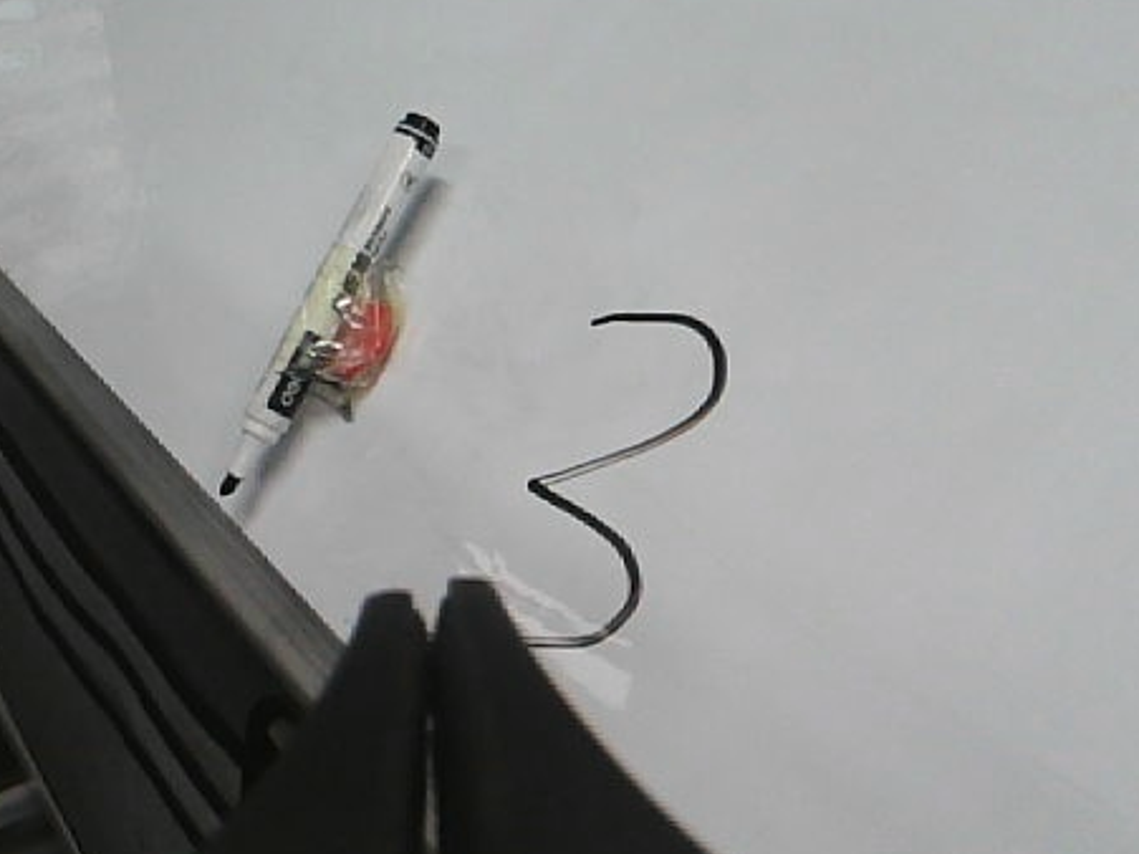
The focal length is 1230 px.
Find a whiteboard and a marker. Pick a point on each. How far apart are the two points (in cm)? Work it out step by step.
Whiteboard: pixel (834, 61), depth ≈ 35.7 cm
Marker: pixel (306, 347), depth ≈ 39.6 cm
Offset across the image ≈ 17.6 cm
Depth offset = 39.6 - 35.7 = 3.9 cm
Straight-line distance = √(offset across the image² + depth offset²) = √(17.6² + 3.9²) = 18.0 cm
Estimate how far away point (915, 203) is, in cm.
32.2
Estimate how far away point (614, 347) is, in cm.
35.6
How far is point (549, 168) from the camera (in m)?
0.40
